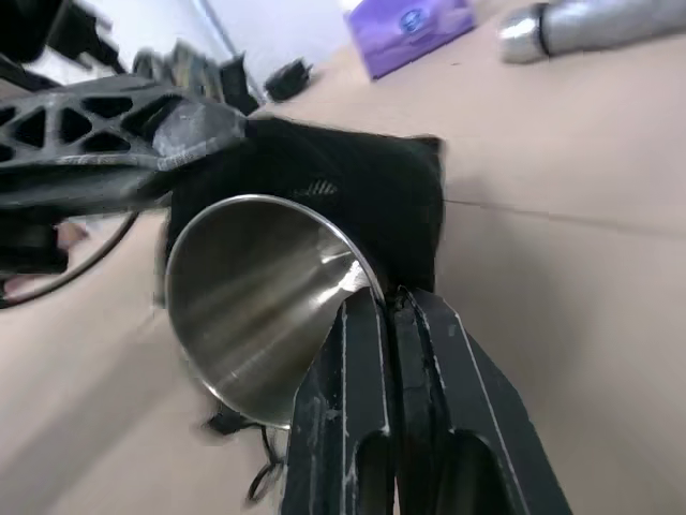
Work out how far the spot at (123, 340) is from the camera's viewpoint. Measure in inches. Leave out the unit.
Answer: 11.0
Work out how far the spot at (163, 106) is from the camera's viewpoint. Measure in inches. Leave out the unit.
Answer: 3.3
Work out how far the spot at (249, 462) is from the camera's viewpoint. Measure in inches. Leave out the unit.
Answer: 6.1
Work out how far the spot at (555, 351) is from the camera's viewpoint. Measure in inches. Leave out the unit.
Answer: 5.2
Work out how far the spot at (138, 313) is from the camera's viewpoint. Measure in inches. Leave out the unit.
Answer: 11.7
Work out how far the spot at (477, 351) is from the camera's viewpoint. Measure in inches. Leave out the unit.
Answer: 2.7
